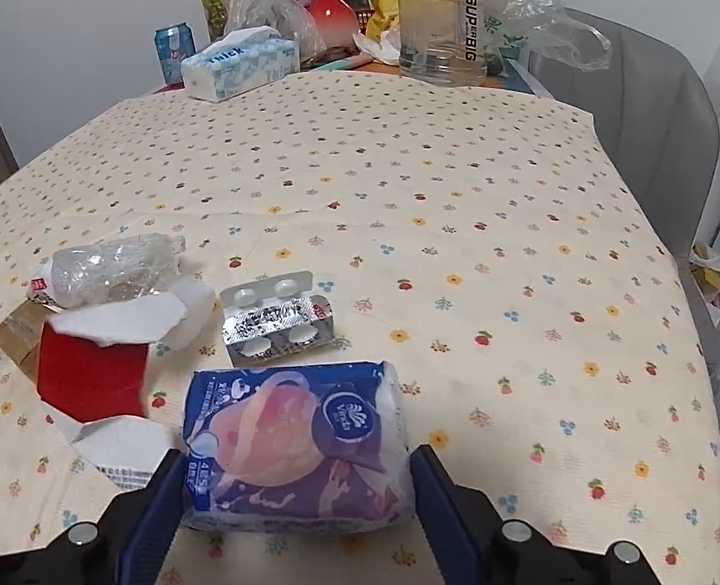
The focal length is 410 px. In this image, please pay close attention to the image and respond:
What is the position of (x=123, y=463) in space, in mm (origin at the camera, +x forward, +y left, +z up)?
(116, 82, -59)

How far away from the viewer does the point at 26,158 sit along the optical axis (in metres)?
1.25

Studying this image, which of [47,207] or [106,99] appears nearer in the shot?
[47,207]

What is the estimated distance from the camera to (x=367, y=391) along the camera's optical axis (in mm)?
125

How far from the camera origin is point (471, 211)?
0.25 m

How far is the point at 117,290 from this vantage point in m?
0.15

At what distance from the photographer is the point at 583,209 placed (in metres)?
0.26

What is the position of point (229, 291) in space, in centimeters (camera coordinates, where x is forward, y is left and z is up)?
(15.7, 5.1, 0.1)

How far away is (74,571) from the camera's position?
0.157ft

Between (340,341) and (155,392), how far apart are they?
0.271ft

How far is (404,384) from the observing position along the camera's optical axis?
0.516 ft

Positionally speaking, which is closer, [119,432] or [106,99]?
[119,432]

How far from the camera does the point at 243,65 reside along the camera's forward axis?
0.45 meters

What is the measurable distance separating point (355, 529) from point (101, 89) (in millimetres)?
1428

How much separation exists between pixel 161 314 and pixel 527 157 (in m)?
0.31

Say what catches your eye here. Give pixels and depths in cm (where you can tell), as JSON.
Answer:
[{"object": "crushed clear plastic bottle", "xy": [118, 273]}, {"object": "tissue box", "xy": [241, 64], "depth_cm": 44.8}, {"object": "big clear jug", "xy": [442, 13]}, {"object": "grey chair", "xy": [652, 109]}, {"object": "flowered tablecloth", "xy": [498, 236], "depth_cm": 23.0}, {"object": "silver pill blister", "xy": [278, 319], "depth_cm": 14.9}]

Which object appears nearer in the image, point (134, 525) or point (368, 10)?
point (134, 525)

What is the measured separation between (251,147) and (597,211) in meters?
0.28
